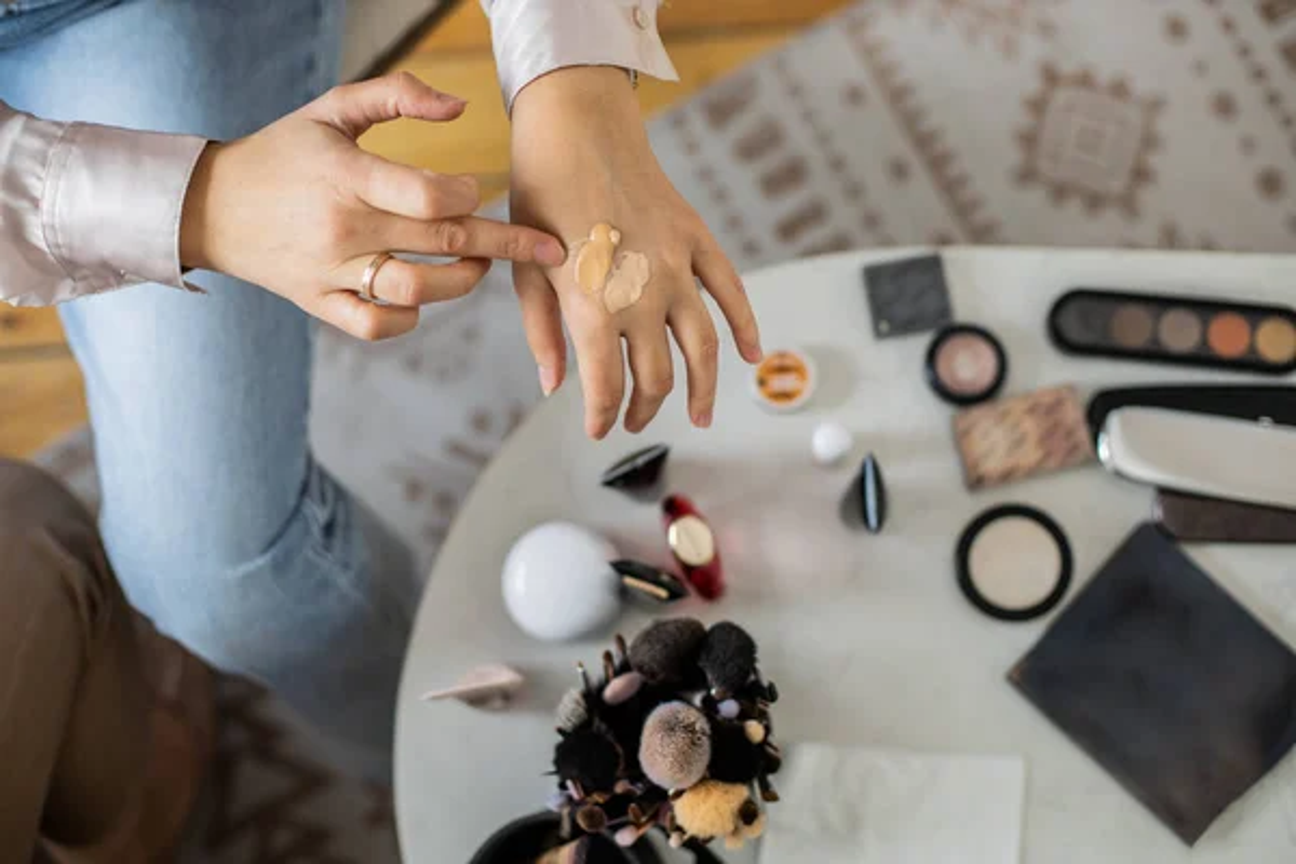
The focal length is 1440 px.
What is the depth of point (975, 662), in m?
0.90
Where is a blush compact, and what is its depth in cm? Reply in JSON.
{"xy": [1014, 562], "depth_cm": 91.1}
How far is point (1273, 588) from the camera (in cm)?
90.0
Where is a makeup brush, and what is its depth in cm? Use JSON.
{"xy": [675, 746], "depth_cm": 74.6}
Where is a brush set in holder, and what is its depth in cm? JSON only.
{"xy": [668, 739], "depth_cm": 74.7}
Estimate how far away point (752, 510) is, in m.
0.93
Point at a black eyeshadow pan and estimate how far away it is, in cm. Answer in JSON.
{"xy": [908, 297], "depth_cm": 95.3}
